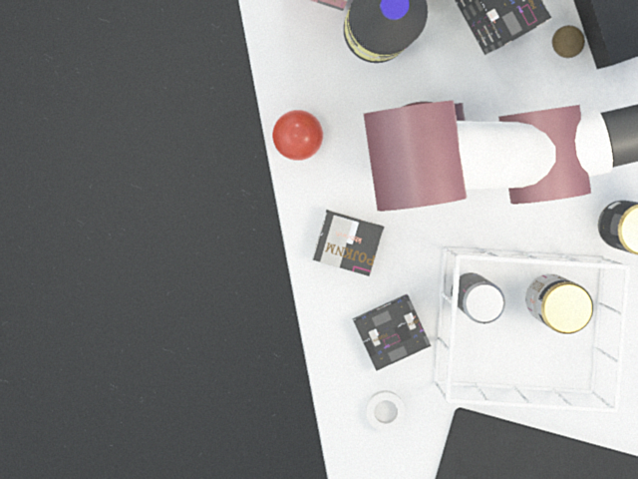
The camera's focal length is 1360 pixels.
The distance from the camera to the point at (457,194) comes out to 1.41 meters.
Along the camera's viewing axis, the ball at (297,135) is 1.73 meters out.
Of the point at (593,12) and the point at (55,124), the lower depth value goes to the point at (593,12).
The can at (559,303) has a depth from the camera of 1.70 meters.
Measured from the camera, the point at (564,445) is 1.82 meters away.
